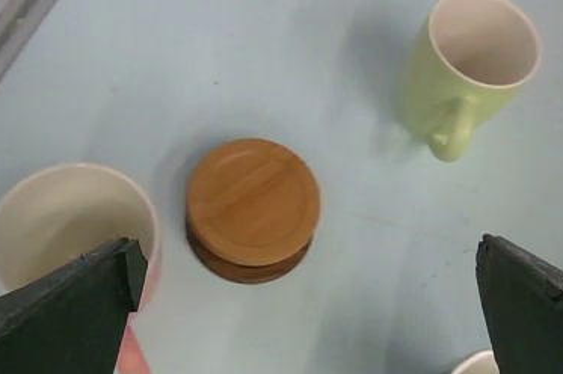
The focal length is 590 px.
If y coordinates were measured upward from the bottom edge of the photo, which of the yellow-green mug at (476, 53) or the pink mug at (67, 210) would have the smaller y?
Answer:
the pink mug
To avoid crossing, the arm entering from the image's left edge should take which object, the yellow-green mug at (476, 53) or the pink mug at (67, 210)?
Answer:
the pink mug
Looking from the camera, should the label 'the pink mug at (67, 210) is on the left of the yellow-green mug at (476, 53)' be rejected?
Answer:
no
